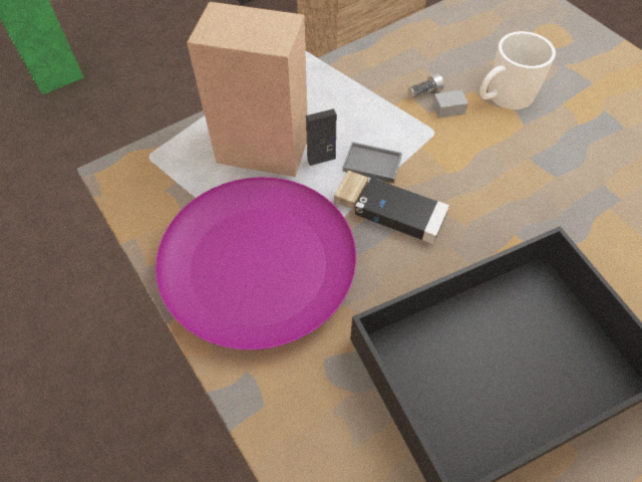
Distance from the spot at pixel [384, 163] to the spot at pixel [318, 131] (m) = 0.128
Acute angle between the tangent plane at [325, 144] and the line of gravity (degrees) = 0
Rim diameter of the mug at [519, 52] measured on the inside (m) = 0.081
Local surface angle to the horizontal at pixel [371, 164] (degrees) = 0
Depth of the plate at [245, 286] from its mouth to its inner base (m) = 0.025
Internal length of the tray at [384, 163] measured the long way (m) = 0.079
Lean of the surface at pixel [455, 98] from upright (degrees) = 89
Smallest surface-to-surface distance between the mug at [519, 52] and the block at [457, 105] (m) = 0.023
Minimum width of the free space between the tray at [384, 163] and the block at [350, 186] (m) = 0.010
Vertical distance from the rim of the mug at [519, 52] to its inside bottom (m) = 0.091
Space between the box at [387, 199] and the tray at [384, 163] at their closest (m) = 0.018
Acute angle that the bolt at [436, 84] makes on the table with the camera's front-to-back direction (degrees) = 64
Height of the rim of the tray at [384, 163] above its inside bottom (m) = 0.008
